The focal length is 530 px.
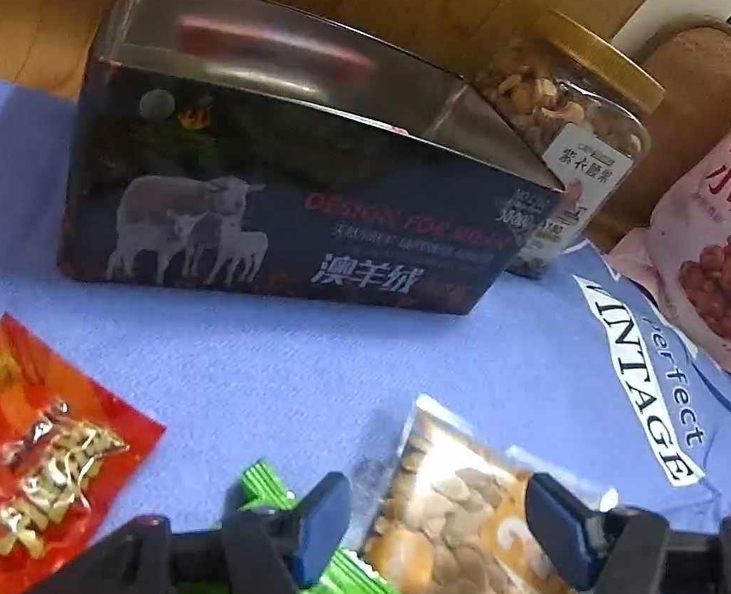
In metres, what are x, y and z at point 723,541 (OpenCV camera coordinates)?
(0.062, 0.042, 0.069)

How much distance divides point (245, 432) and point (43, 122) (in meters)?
0.189

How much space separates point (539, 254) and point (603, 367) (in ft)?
0.269

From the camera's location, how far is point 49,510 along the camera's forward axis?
110 millimetres

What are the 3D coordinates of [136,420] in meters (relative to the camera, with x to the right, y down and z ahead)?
(-0.067, 0.034, 0.140)

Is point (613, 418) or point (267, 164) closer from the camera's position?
point (267, 164)

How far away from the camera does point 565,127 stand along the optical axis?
0.844ft

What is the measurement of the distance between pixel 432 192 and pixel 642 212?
31.2 cm

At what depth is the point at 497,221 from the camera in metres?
0.222

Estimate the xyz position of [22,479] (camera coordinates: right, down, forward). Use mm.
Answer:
(-92, 43, 110)

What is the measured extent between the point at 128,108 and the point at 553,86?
214 mm

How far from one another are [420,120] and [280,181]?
16.0cm

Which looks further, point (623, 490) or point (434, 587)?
point (623, 490)

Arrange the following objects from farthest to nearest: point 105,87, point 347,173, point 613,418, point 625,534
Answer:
point 613,418 → point 347,173 → point 105,87 → point 625,534

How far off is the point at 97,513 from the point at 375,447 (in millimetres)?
99

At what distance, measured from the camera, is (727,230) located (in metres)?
0.345

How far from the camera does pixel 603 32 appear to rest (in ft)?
1.027

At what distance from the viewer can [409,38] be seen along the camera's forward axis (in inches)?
12.06

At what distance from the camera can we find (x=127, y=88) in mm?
133

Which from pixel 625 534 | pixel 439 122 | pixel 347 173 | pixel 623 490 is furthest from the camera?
pixel 439 122

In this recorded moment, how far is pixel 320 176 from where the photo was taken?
0.584 feet

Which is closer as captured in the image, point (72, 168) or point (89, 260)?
point (72, 168)

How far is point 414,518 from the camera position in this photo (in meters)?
0.155
